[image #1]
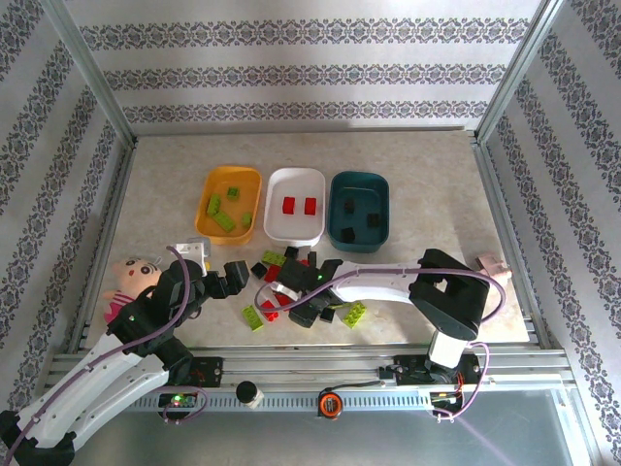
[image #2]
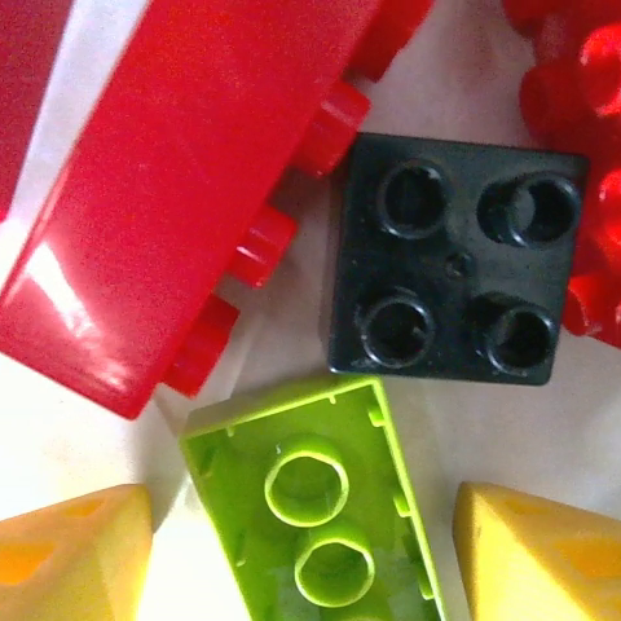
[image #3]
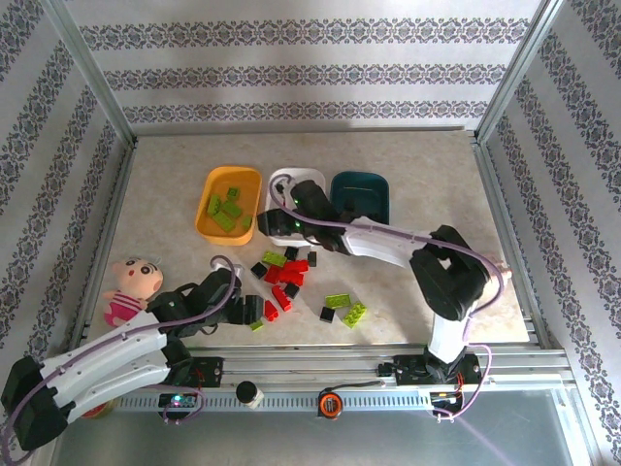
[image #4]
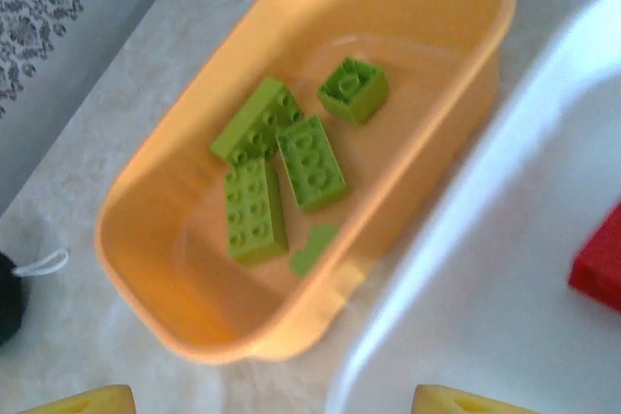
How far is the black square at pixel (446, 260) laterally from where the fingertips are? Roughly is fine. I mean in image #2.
Right by 2 cm
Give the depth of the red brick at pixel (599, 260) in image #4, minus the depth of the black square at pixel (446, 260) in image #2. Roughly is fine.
9 cm
